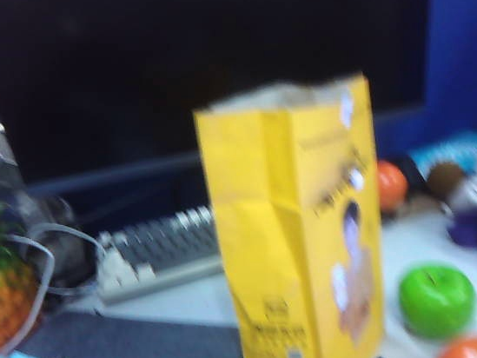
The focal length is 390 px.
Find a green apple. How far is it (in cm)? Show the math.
Pixel: (436, 294)
Edge pixels: (437, 265), (437, 337)
Apparent size = 337 - 265 = 72 px
Real size ~ 7.6 cm
Distance from the camera = focal length * real size / apparent size = 390 * 7.6 / 72 = 41.2 cm
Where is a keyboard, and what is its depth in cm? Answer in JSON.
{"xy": [164, 253], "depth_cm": 59.5}
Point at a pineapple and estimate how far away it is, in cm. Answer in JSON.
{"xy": [3, 281], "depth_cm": 45.4}
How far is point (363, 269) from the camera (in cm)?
36.5
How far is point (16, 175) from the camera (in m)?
0.532
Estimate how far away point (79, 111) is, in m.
0.487
